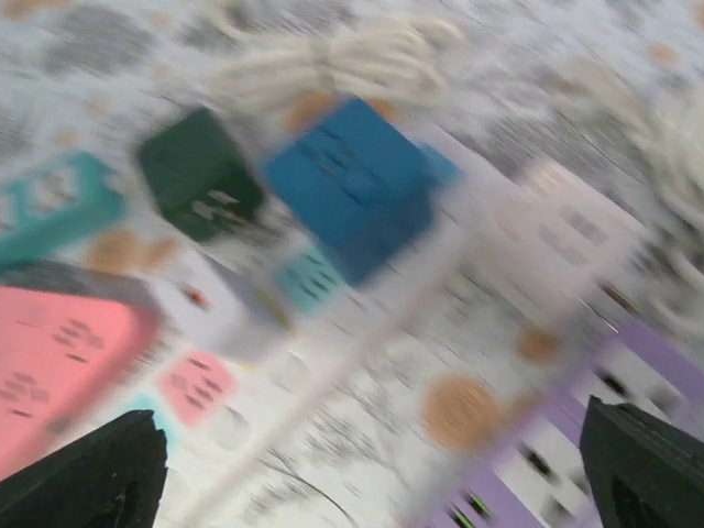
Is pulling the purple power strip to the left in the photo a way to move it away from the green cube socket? no
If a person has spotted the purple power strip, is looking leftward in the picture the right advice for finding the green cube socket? yes
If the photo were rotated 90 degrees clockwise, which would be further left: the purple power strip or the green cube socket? the purple power strip
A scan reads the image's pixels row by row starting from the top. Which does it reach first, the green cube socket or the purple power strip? the green cube socket
